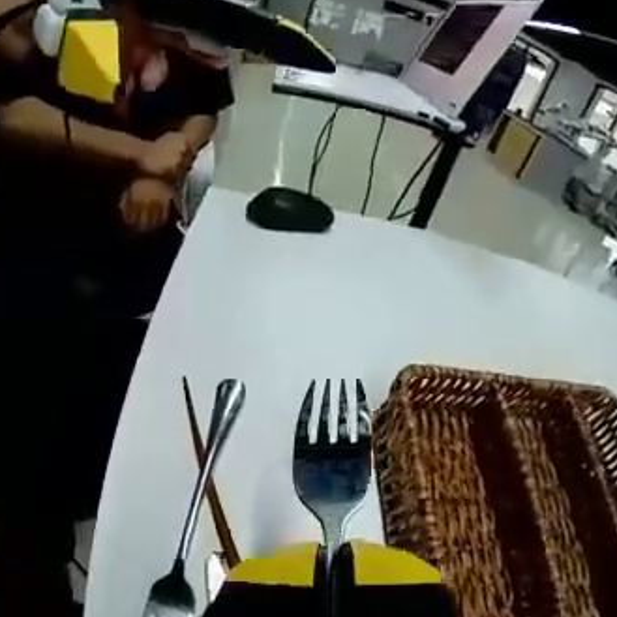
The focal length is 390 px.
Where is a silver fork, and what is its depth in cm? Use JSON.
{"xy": [332, 464], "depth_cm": 12.6}
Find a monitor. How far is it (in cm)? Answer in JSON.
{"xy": [458, 45], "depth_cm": 44.8}
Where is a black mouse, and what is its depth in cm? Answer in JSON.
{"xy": [278, 209], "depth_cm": 41.3}
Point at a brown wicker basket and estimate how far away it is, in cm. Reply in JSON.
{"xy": [516, 481], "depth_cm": 23.6}
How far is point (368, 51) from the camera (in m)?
4.269
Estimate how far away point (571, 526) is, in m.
0.256
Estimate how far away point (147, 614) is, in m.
0.163
